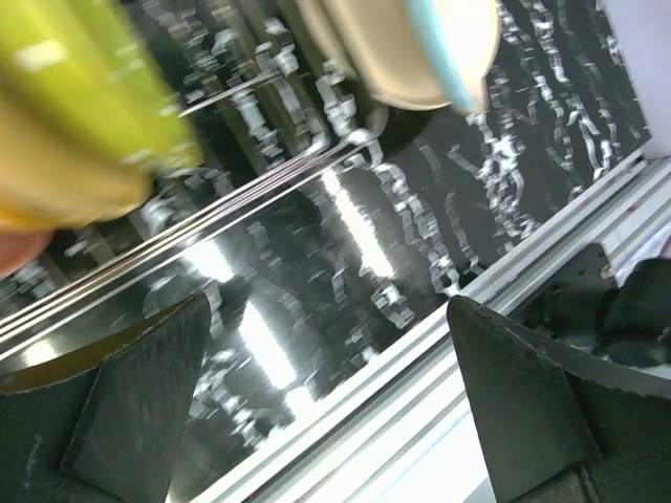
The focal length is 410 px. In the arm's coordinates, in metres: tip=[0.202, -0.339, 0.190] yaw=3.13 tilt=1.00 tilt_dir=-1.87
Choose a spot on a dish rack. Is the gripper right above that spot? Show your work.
Dish rack: pixel (255, 79)
Spot straight below the gripper: (238, 294)
Error right in the picture ≈ 0.007 m
Error up in the picture ≈ 0.170 m
Picture right, in the arm's axes = (cos(yaw), sin(yaw)) = (cos(3.13), sin(3.13)) = (-1.000, 0.012)
Picture up, in the arm's axes = (-sin(yaw), cos(yaw)) = (-0.012, -1.000)
Move = error right × picture right + error up × picture up = 0.007 × (-1.000, 0.012) + 0.170 × (-0.012, -1.000) = (-0.009, -0.170) m
New position = tip + move = (0.202, -0.339) + (-0.009, -0.170) = (0.193, -0.509) m
Distance to move = √((-0.009)² + (-0.170)²) = 0.170 m
Lined up (within 0.02 m)? 0.170 ≥ 0.02, so no
